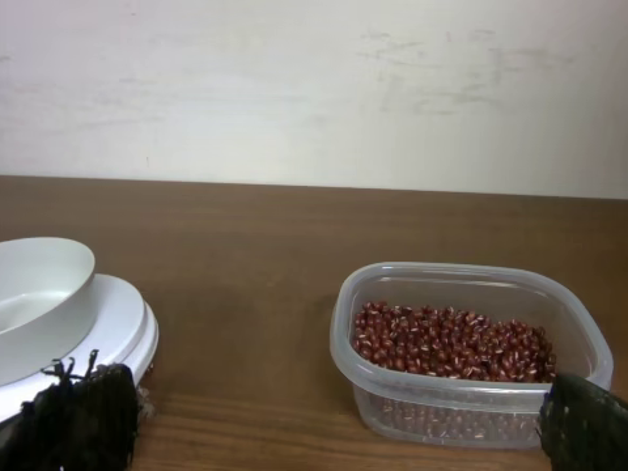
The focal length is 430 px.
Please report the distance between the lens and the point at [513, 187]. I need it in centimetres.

I'd estimate 58.3 cm.

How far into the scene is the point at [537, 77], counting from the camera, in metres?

0.508 m from the camera.

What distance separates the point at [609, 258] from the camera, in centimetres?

I'd estimate 44.1 cm.

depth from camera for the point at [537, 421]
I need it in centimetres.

About 23.0 cm from the camera.

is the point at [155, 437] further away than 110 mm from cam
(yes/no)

yes

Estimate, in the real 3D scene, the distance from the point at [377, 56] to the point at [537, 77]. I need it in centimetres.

That's roughly 20.2 cm.

